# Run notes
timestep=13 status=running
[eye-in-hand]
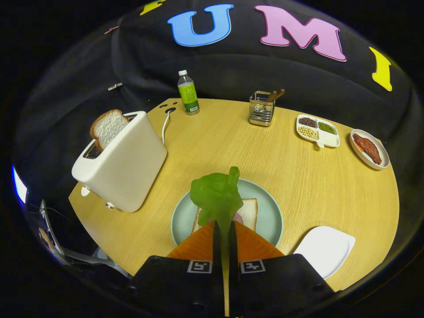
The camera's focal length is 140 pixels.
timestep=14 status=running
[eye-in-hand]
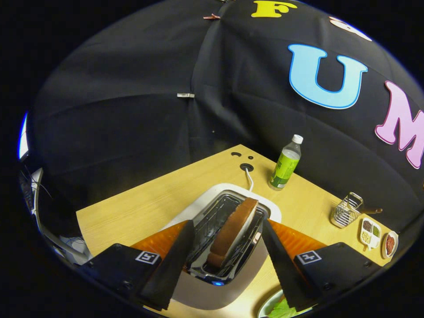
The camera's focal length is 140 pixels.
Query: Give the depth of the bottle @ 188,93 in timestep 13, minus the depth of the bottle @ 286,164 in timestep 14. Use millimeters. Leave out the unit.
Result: 97
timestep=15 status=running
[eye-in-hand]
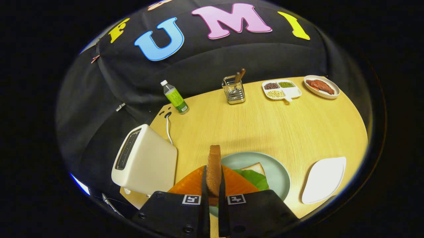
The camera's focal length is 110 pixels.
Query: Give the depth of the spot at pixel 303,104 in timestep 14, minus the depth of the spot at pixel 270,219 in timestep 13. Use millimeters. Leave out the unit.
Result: 224
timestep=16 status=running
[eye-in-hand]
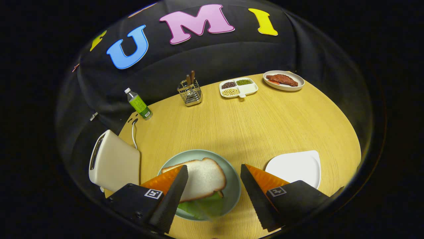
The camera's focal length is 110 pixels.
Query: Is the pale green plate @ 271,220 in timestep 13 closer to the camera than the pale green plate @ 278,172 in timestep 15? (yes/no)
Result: no
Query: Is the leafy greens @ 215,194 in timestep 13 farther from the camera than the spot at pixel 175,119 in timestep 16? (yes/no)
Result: no
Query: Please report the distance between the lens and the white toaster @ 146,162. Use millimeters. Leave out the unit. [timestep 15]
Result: 197
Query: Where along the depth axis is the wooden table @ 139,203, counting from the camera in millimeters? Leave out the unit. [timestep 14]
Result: 360
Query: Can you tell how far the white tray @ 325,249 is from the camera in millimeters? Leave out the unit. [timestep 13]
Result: 152
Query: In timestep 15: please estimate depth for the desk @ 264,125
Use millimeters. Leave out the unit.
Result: 309
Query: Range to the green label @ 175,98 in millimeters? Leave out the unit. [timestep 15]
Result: 482
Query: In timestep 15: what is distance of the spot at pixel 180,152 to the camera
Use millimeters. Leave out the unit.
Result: 357
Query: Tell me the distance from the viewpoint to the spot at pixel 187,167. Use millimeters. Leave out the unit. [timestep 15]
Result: 296
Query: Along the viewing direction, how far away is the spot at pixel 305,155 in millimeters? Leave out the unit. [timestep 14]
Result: 524
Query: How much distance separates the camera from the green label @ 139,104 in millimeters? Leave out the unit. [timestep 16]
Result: 442
